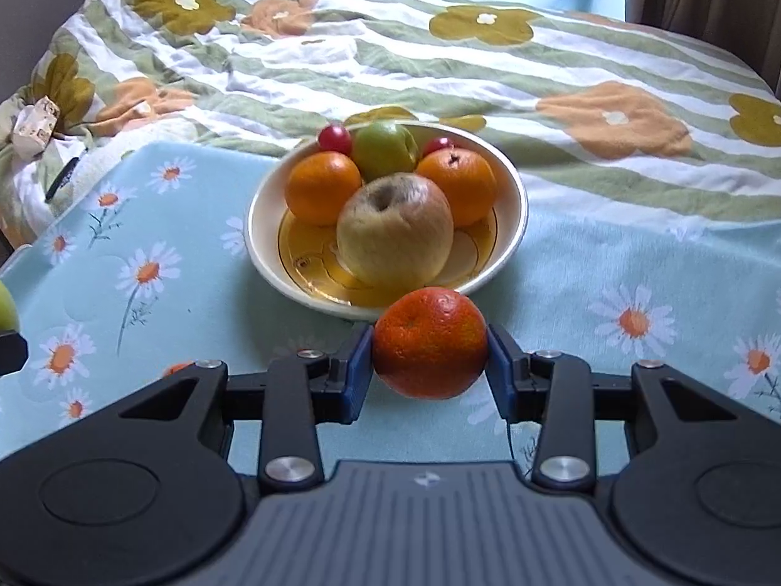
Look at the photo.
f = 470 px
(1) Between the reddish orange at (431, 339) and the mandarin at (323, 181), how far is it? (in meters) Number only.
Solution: 0.223
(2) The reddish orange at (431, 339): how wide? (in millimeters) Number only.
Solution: 32
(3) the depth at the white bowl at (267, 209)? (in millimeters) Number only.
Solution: 343
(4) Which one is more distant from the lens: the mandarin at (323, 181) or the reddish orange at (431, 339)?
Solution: mandarin
